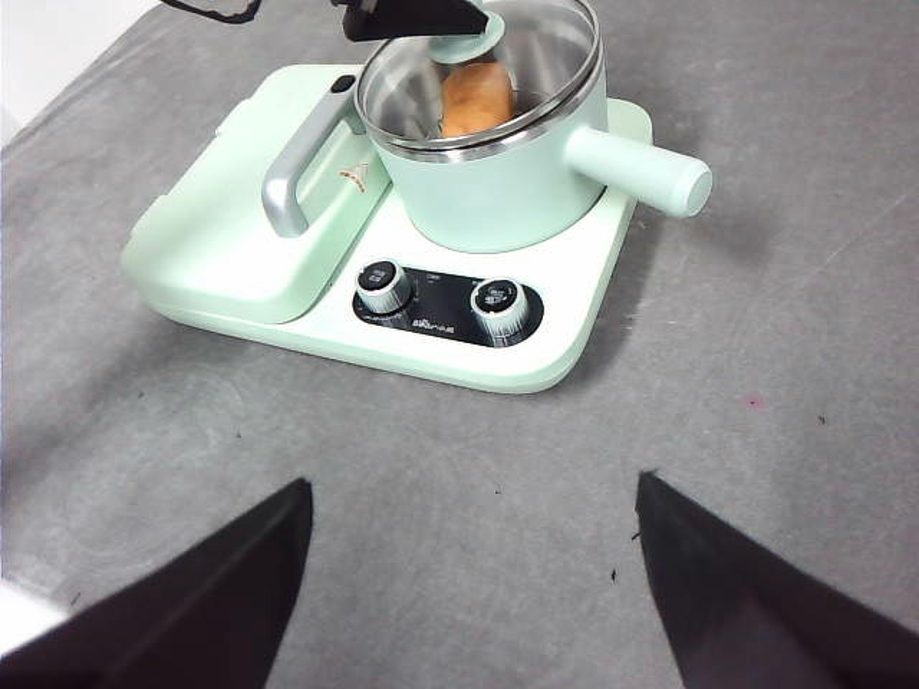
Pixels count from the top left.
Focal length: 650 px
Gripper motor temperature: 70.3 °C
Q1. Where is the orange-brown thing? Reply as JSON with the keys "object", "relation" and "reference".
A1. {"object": "orange-brown thing", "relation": "in", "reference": "pot"}

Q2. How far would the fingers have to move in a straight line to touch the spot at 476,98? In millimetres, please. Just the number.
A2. 332

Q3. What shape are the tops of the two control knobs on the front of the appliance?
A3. The tops of the knobs are round.

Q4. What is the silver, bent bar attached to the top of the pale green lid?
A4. A handle

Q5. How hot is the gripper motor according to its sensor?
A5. 70.3 °C

